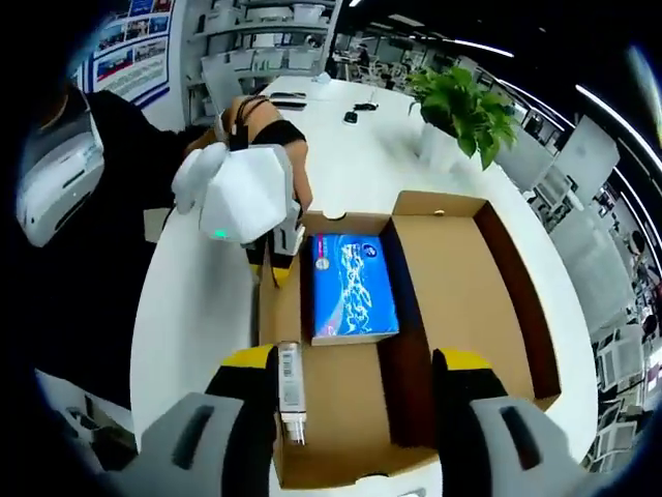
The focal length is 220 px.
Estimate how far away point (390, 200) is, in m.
0.455
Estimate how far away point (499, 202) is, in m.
0.602
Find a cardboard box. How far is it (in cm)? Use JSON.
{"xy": [465, 295], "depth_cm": 22.9}
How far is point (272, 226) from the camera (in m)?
0.165
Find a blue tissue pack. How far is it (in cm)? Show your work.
Pixel: (355, 304)
Opposite edges: (313, 289), (390, 289)
Apparent span = 390 - 313 = 77 px
Real span: about 9.1 cm
Distance from the camera = focal length * real span / apparent span = 220 * 9.1 / 77 = 26.0 cm
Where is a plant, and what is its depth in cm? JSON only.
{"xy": [465, 111], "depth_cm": 40.8}
